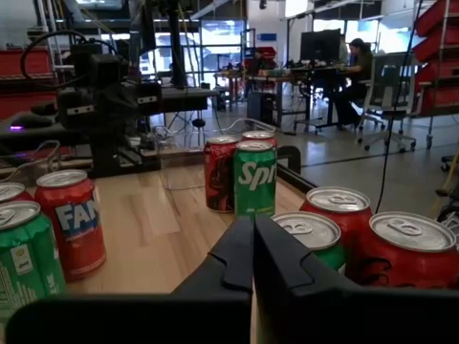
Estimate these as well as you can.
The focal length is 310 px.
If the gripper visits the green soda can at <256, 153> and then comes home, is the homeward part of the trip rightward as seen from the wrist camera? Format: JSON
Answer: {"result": "no"}
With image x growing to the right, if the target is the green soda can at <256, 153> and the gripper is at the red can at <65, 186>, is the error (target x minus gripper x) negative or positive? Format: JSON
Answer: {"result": "positive"}
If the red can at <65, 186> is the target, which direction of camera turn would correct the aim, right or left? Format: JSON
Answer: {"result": "left"}
